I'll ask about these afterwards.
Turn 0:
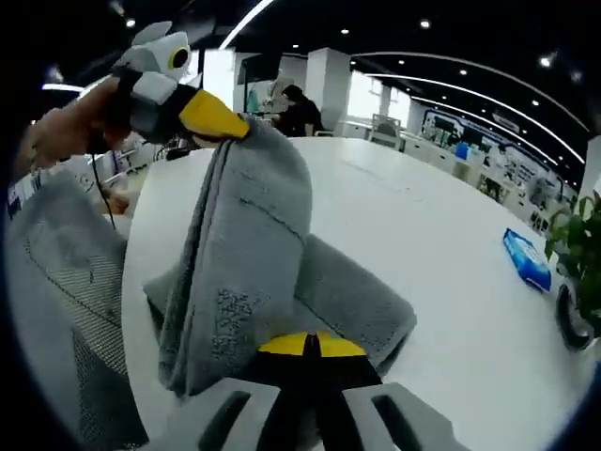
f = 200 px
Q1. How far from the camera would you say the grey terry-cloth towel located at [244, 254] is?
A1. 0.3 feet

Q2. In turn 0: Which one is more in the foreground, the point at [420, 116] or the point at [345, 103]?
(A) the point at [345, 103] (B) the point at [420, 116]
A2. A

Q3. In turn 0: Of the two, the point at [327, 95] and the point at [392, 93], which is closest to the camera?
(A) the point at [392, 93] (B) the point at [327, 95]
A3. B

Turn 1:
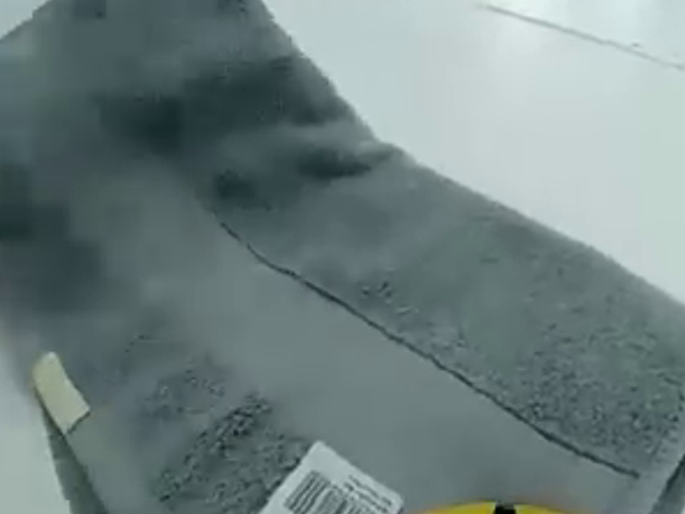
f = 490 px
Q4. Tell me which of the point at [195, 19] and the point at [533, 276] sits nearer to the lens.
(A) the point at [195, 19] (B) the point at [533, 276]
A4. B

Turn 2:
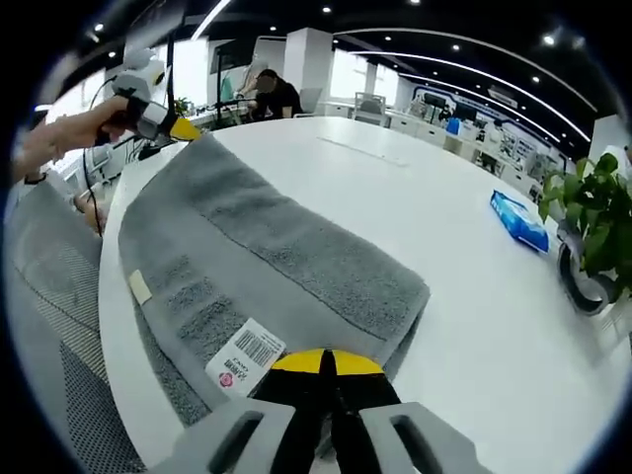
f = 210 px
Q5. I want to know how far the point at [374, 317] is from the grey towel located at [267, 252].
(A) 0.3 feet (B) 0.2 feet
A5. A

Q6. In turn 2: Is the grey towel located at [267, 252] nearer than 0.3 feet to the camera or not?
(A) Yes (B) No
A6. B

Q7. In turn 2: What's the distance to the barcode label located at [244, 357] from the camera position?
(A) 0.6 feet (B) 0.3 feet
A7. B

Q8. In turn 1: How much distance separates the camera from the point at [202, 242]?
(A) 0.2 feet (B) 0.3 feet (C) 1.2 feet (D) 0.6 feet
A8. D

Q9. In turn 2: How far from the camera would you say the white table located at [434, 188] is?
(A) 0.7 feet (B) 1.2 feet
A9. B

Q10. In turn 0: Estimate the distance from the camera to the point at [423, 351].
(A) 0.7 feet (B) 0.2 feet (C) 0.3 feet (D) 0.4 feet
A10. D

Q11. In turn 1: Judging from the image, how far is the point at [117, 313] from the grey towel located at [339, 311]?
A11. 0.3 feet

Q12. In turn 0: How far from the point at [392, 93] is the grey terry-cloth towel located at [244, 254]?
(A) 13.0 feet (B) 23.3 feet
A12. B

